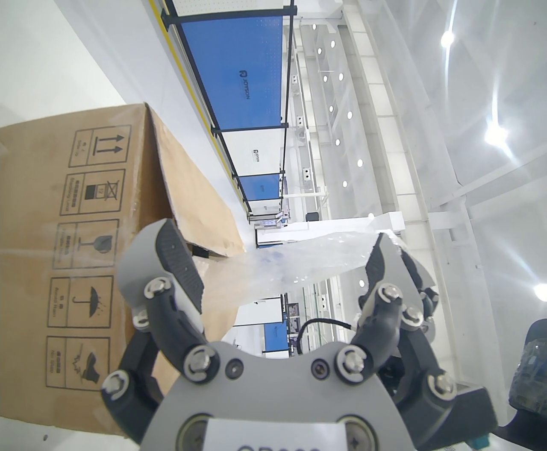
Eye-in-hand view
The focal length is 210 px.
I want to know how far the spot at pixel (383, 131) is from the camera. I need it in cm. Its depth is about 552.7 centimetres.
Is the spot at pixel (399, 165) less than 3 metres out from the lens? no
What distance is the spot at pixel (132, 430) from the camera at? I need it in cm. Around 5.7 centimetres.
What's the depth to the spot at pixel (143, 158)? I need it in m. Its depth is about 0.152 metres.
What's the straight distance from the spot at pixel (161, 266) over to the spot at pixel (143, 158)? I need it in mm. That's roughly 110 millimetres.
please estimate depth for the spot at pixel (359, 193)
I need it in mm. 6677 millimetres or so.
